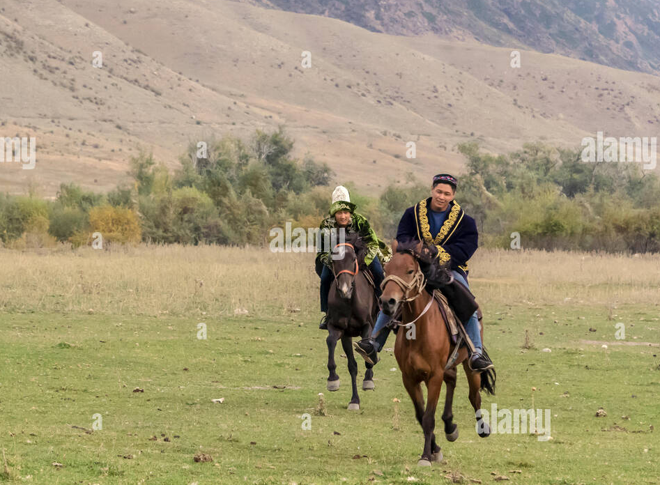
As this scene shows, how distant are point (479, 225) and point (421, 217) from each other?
41.8 m

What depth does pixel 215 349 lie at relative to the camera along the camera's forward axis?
19.5 metres

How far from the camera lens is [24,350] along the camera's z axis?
713 inches

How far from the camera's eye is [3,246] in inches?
1586

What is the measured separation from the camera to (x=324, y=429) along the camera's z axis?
1252 centimetres

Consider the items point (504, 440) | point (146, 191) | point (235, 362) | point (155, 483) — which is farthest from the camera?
point (146, 191)

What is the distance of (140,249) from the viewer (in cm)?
3822

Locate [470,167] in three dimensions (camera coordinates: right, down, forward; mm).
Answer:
(8683, -4640, 66428)

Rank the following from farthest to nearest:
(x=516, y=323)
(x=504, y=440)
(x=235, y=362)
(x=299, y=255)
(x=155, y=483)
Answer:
(x=299, y=255) > (x=516, y=323) > (x=235, y=362) > (x=504, y=440) > (x=155, y=483)

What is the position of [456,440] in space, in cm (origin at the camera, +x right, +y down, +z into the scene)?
(138, 215, 1159)

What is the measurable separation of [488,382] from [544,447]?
3.00 ft

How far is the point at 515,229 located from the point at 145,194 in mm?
17926

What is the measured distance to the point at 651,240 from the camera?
153ft

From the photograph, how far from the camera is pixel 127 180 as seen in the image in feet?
241

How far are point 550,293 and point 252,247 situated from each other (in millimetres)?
15583

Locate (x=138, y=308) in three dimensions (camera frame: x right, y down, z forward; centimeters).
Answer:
(-446, 153, 2464)

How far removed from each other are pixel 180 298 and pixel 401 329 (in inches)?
651

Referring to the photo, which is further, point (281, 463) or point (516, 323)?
point (516, 323)

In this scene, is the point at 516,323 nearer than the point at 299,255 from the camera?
Yes

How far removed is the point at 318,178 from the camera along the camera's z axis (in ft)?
203

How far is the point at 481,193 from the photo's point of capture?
56.5 metres

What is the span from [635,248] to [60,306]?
29671mm
